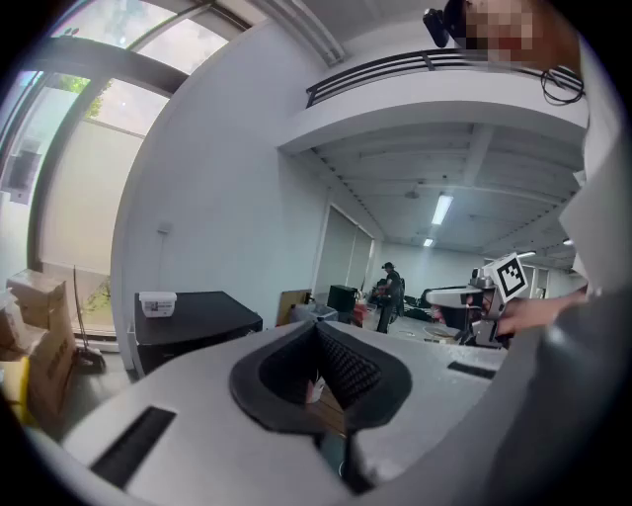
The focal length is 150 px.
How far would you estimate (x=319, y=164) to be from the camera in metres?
2.072

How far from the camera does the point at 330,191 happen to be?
2.527 meters

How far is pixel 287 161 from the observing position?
5.647 feet

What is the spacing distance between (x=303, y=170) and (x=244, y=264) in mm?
1478

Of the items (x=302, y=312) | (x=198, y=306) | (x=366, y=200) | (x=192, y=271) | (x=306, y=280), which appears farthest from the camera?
(x=366, y=200)

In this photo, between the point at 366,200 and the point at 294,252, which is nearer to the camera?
the point at 294,252

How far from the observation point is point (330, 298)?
9.054 feet

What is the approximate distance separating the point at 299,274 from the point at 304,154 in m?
1.681

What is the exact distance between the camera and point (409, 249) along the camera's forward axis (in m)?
5.480

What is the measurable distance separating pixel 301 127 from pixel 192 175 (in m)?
1.163

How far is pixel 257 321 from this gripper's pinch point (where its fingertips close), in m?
0.776

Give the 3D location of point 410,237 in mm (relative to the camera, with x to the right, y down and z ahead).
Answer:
(3596, -426, 5084)

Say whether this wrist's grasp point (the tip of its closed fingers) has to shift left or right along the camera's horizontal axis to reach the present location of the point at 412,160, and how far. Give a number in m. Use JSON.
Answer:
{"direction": "right", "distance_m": 1.247}

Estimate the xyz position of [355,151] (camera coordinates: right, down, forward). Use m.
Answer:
(0.546, -1.297, 1.752)

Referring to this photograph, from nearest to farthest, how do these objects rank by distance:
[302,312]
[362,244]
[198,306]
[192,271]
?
1. [198,306]
2. [192,271]
3. [302,312]
4. [362,244]

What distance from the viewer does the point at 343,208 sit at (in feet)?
10.066

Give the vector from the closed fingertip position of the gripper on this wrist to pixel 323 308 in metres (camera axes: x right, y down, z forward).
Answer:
(0.124, 0.889, 2.141)

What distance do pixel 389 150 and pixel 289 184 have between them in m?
1.332

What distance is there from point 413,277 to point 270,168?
237.16 inches

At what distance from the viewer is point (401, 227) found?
14.519ft

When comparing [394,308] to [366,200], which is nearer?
[394,308]

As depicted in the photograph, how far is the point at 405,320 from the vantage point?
434.0 cm

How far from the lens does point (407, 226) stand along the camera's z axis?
4190mm

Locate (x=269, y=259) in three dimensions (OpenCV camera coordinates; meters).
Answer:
(-0.536, 0.122, 1.701)

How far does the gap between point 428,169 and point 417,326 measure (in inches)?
174.05

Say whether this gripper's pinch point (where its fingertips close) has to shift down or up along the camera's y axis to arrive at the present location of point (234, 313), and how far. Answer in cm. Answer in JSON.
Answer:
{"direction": "down", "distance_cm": 31.1}
